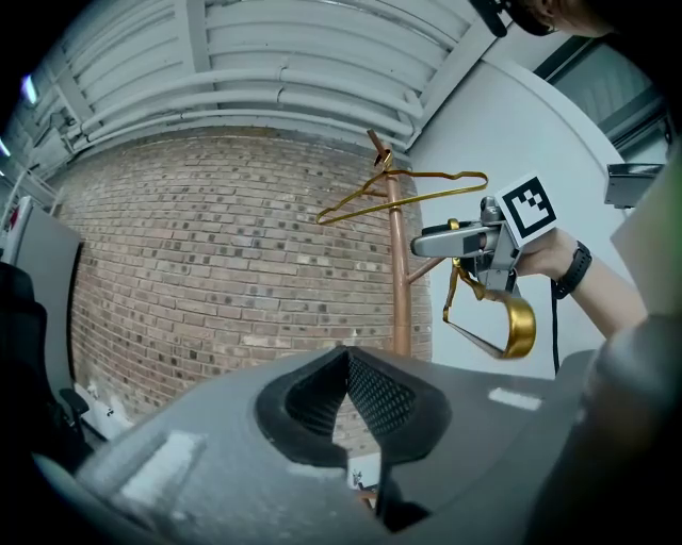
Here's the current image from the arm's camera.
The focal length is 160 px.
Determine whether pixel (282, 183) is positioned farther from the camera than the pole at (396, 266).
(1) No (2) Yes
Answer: (2)
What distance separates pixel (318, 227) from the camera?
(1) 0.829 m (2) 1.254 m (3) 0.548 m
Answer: (1)
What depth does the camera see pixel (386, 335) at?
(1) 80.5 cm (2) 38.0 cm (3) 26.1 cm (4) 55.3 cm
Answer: (1)
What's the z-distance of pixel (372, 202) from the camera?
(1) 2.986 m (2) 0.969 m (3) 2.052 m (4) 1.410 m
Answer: (2)
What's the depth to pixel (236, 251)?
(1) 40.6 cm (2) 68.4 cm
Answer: (2)
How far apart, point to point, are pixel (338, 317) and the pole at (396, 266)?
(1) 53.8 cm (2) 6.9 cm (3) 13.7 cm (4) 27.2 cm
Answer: (1)
